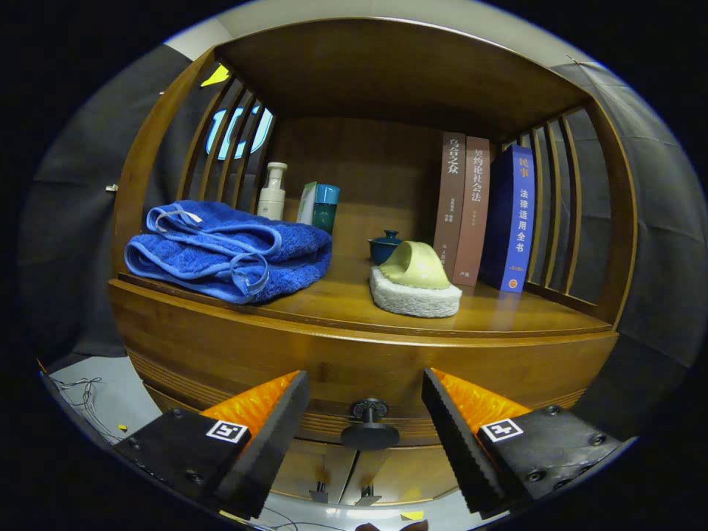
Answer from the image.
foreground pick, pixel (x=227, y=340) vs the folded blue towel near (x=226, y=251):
pixel (x=227, y=340)
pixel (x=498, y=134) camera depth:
38.3 cm
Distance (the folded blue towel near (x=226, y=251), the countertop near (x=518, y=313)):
26.1 cm
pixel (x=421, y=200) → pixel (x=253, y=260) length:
39.5 cm
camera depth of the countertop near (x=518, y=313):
19.0 cm
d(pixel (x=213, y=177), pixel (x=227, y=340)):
31.5 cm
